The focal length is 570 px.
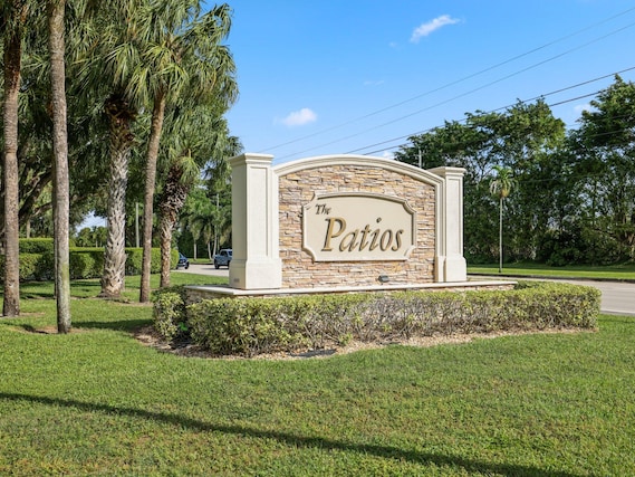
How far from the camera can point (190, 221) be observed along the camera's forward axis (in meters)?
57.9

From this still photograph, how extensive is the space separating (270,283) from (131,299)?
854 centimetres

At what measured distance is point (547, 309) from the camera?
956cm

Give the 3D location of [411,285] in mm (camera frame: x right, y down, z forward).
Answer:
(1645, 822, 9934)

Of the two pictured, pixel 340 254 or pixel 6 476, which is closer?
pixel 6 476

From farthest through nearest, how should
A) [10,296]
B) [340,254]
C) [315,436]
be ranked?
[10,296]
[340,254]
[315,436]

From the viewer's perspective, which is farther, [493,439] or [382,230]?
[382,230]

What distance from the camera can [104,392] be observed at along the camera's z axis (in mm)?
5804

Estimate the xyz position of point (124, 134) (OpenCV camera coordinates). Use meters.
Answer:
(-5.27, -2.83, 15.64)

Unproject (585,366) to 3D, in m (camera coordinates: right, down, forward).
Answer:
(3.22, 1.55, 6.77)

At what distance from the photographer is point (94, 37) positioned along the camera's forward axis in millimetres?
14570

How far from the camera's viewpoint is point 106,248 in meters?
16.6

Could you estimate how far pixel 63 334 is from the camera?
971 cm

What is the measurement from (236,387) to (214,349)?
2.03 m

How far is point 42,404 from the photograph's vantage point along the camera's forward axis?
213 inches

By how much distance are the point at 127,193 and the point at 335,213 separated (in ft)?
56.3

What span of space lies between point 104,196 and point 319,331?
20.7 m

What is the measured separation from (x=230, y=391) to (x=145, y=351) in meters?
2.86

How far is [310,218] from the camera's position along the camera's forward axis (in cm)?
974

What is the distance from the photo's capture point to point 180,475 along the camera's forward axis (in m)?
3.81

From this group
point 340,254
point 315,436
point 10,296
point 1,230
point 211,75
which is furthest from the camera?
point 1,230

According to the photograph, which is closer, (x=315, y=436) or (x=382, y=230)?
(x=315, y=436)

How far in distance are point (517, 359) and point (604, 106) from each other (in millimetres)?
35029
